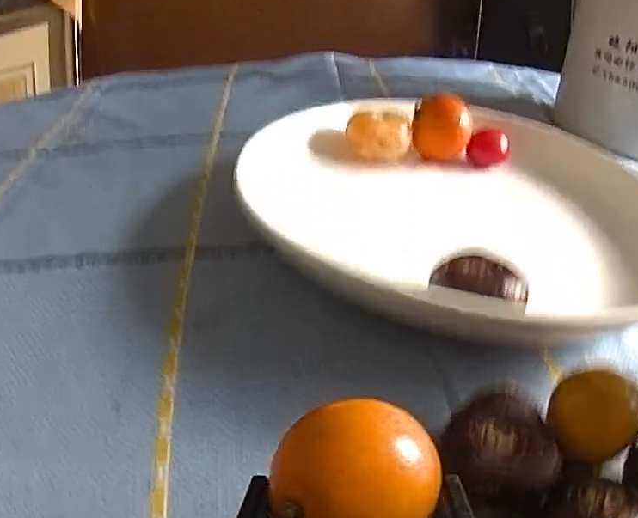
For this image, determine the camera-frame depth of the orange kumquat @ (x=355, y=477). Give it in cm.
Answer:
Approximately 9.2 centimetres
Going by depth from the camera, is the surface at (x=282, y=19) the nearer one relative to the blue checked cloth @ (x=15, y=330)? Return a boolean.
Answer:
False
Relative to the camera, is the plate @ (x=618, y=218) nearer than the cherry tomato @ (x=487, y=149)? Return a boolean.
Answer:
True
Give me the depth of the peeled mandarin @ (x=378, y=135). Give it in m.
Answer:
Approximately 0.329 metres
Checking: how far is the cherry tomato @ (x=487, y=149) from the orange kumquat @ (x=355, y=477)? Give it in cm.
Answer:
Approximately 29.5 centimetres
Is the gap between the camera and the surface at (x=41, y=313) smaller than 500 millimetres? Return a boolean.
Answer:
True
